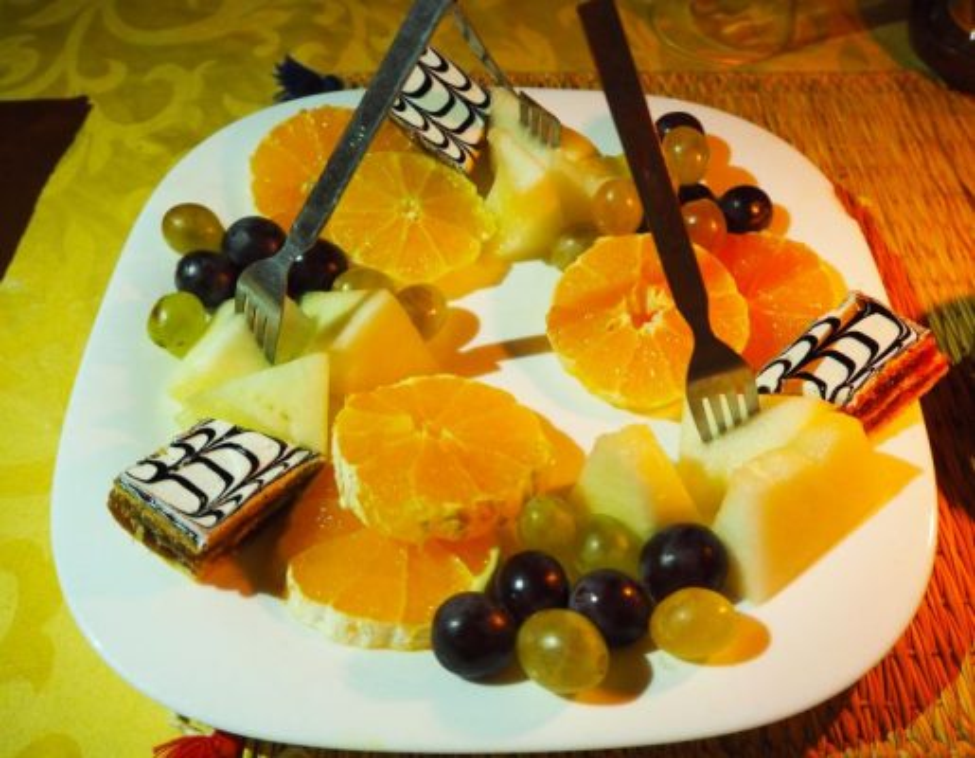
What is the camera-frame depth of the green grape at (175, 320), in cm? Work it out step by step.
Edges: (196, 297), (156, 346)
Physical size across the view ≈ 2.3 cm
Size in the image = √((196 - 156)² + (346 - 297)²) = 63 px
Focal length ≈ 1110 px
Distance = focal length × physical size / size in the image = 1110 × 2.3 / 63 = 40.5 cm
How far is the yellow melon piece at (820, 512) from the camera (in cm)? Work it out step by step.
Edges: (736, 597), (904, 461)
Physical size across the view ≈ 6.5 cm
Size in the image = √((904 - 736)² + (597 - 461)²) = 216 px
Distance = focal length × physical size / size in the image = 1110 × 6.5 / 216 = 33.4 cm
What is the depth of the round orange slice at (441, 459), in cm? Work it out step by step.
Edges: (331, 455), (552, 455)
Physical size across the view ≈ 6.9 cm
Size in the image = 552 - 331 = 221 px
Distance = focal length × physical size / size in the image = 1110 × 6.9 / 221 = 34.7 cm
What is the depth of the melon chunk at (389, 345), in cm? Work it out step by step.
Edges: (331, 389), (434, 357)
Physical size across the view ≈ 3.8 cm
Size in the image = √((434 - 331)² + (389 - 357)²) = 108 px
Distance = focal length × physical size / size in the image = 1110 × 3.8 / 108 = 39.1 cm
